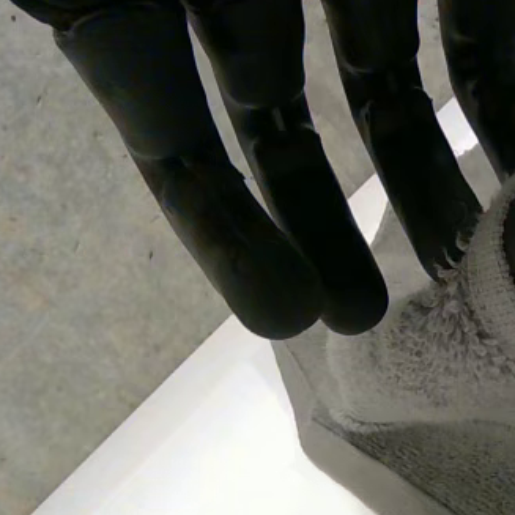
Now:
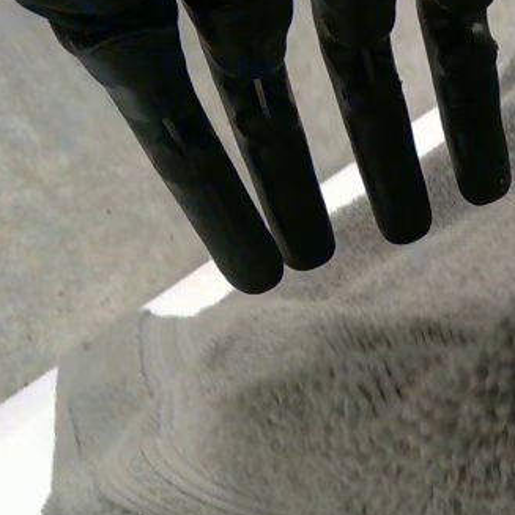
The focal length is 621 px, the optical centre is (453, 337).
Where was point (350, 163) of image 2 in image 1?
[446, 102]
